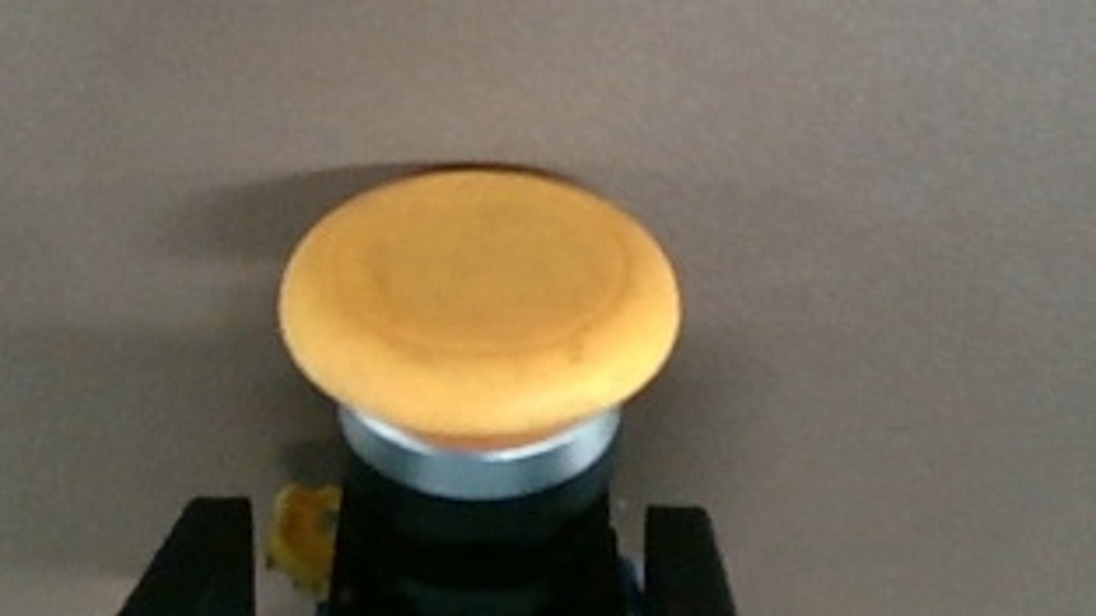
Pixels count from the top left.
- is the button thinner than 2.6 inches across
- yes
- From where this photo was taken, how far away is the button? Reply in plain English.
- The button sits 5.1 inches from the camera.
